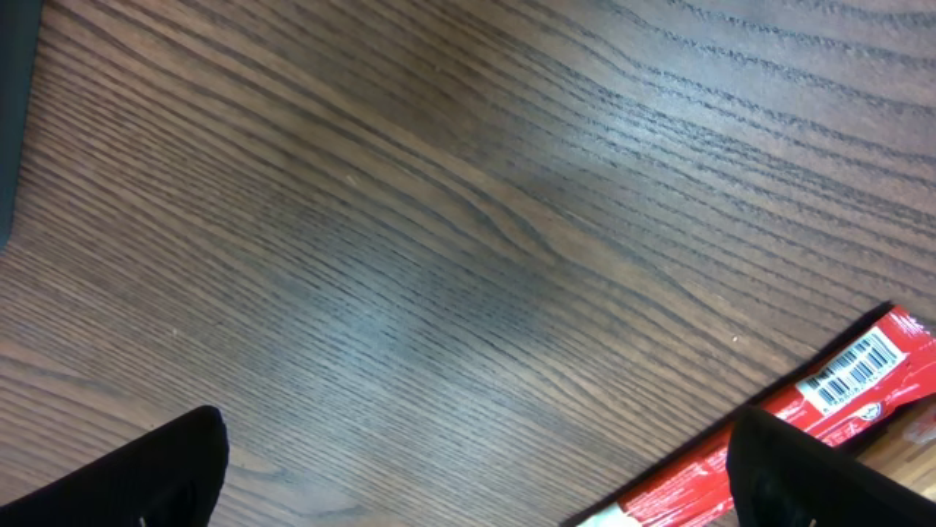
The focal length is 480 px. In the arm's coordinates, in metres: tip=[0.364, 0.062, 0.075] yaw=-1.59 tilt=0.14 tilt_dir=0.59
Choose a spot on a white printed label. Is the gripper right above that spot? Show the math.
White printed label: at (869, 359)
Going straight down, the gripper lands at: (485, 281)
Offset right in the picture ≈ 0.134 m
Offset up in the picture ≈ -0.021 m
Picture right, in the arm's axes = (cos(yaw), sin(yaw)) = (cos(-1.59), sin(-1.59)) = (-0.019, -1.000)
Picture up, in the arm's axes = (-sin(yaw), cos(yaw)) = (1.000, -0.019)
Move = offset right × picture right + offset up × picture up = 0.134 × (-0.019, -1.000) + (-0.021) × (1.000, -0.019) = (-0.024, -0.134) m
Target = tip + move = (0.364, 0.062) + (-0.024, -0.134) = (0.340, -0.072) m
Distance to move = √((-0.024)² + (-0.134)²) = 0.136 m
Lined up (within 0.02 m)? 0.136 ≥ 0.02, so no
